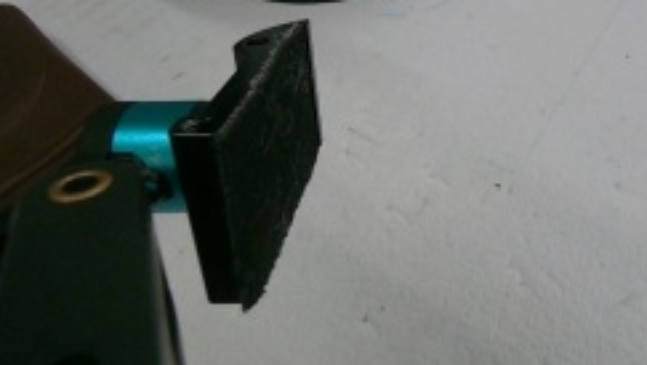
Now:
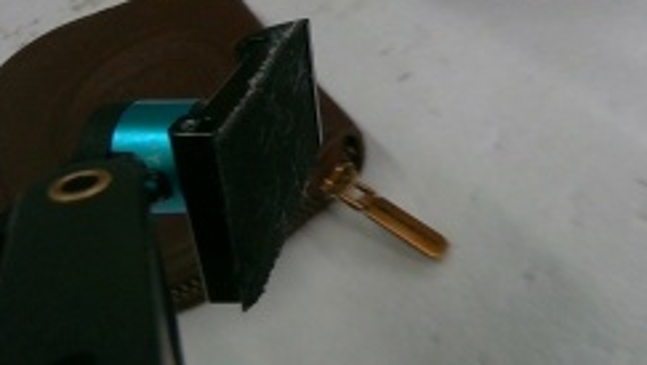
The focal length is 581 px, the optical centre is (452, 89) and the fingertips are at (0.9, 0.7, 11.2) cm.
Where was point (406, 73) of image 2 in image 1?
[180, 73]
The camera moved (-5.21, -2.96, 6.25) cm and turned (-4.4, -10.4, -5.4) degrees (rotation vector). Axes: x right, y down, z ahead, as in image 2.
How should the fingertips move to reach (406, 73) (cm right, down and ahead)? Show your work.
In image 1: (180, 73)
Lens distortion: small
Corrected for the turn = (180, 73) rotated by (4.4, 10.4, 5.4) degrees = (303, 11)
Disparity in x = 303 - 406 = -103 px
Pixels from centre = 303 - 452 = -149 px
Depth = (focal length * move right - pixels from centre * move ahead) / disparity = (581 * (-5.21) - (-149) * 6.25) / (-103) = (-3027.01 - (-931.25)) / (-103) = -2095.76 / (-103) = 20.3 cm
Right of the camera = (x - centre x) * depth / focal length = (406 - 452) * 20.3 / 581 = -1.6 cm
Down from the camera = (y - centre y) * depth / focal length = (73 - 89) * 20.3 / 581 = -0.6 cm
Offset = (right, down, depth) - fingertips = (-1.6, -0.6, 20.3) - (0.9, 0.7, 11.2) = (-2.5, -1.3, 9.1) cm
Between the fingers? no
